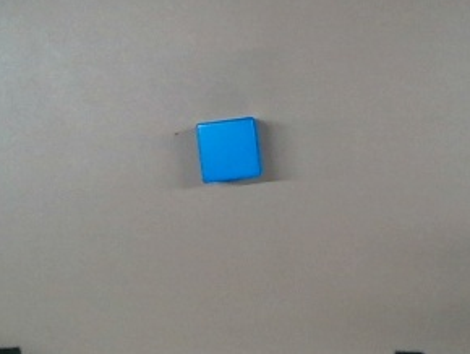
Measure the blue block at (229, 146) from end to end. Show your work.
Actual size: about 5.4 cm
Edge pixels: (226, 118), (233, 183)
Size in pixels = sqrt((233 - 226)^2 + (183 - 118)^2) = 65 px
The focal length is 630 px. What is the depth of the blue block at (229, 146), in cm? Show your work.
Depth = focal length * actual size / size in pixels = 630 * 5.4 / 65 = 52.3 cm
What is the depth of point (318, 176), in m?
0.568
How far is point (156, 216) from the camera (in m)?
0.575
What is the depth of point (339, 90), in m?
0.566
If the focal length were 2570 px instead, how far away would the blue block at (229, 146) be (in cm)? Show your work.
Depth = focal length * actual size / size in pixels = 2570 * 5.4 / 65 = 213.5 cm
